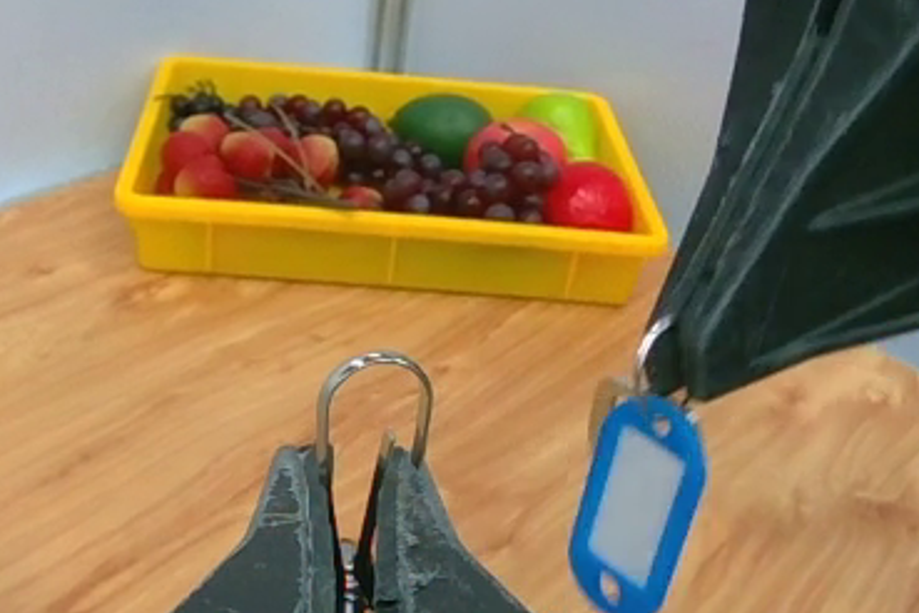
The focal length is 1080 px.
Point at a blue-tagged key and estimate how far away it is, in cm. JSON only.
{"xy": [638, 502], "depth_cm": 19.5}
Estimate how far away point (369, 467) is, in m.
0.61
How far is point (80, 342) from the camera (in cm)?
67.3
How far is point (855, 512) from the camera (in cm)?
61.8
